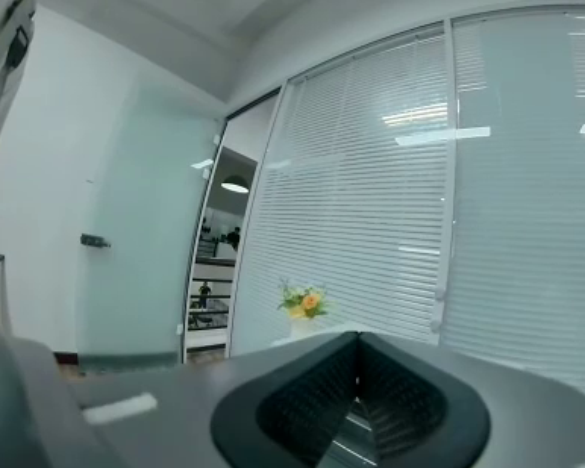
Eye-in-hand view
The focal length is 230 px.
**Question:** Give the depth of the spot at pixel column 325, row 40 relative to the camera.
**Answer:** Close to 122.4 centimeters.

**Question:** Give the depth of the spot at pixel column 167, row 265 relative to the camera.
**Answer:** Close to 196.0 centimeters.

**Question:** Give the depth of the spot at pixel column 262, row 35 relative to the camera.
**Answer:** Close to 206.1 centimeters.

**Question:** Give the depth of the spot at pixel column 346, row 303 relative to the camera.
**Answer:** Close to 81.1 centimeters.

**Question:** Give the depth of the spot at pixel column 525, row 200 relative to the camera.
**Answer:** Close to 40.6 centimeters.

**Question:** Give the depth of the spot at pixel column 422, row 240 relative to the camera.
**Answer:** Close to 63.3 centimeters.

